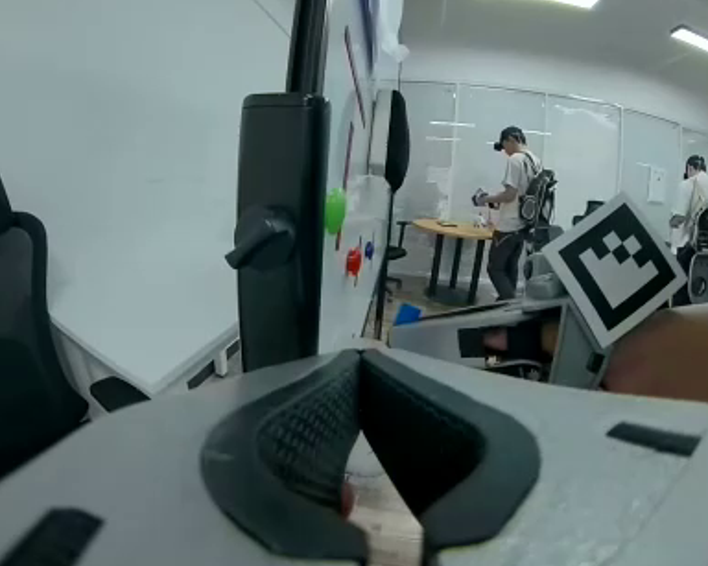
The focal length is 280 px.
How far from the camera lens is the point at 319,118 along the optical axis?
9.4 centimetres

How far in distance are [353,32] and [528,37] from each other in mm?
3900

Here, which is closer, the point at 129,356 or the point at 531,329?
the point at 531,329

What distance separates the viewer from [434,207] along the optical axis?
3101mm

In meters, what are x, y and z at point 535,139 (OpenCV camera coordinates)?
(2.152, -1.575, 2.600)

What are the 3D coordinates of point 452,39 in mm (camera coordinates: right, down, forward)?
(1203, -2800, 2364)

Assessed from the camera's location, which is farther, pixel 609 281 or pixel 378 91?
pixel 378 91

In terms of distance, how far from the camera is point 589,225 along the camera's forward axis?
131mm

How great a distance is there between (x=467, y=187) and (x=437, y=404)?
131.70 inches

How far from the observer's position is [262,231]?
9.1 centimetres

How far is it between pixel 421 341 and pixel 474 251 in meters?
3.011

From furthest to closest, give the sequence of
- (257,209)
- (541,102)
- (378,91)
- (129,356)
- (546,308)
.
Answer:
(541,102) > (129,356) > (378,91) > (546,308) > (257,209)

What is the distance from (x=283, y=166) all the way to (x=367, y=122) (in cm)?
23.6

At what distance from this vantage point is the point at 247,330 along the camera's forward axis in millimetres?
127

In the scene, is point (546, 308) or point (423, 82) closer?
point (546, 308)

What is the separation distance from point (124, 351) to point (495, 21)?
13.732ft

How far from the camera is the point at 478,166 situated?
9.355 feet

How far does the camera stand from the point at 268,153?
0.097 metres

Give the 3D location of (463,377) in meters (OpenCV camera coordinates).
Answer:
(0.035, 0.031, 0.088)

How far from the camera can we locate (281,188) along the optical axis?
3.98 inches

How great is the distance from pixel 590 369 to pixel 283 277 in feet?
0.575

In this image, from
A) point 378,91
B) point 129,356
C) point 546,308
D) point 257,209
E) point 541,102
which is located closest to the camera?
point 257,209

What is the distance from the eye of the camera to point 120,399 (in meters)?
0.523
